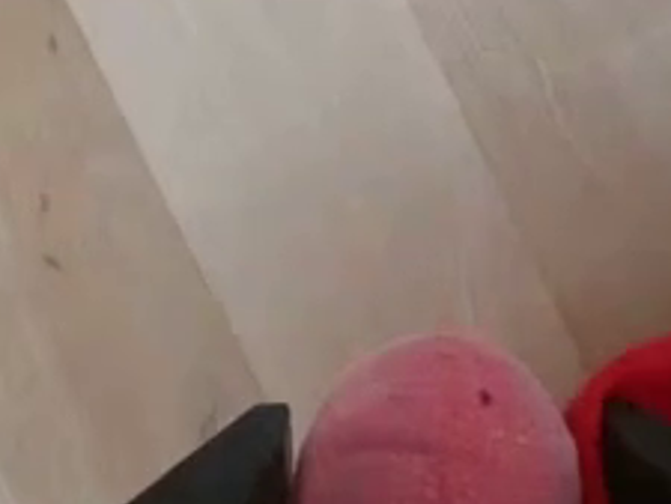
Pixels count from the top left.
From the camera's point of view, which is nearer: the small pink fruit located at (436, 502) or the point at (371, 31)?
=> small pink fruit located at (436, 502)
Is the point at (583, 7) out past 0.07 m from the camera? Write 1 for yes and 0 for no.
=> 1
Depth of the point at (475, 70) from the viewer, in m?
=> 0.14
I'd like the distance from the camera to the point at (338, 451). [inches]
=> 4
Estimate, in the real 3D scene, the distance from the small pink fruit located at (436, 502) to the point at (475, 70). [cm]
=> 7
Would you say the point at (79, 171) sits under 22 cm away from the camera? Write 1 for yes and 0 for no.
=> 1
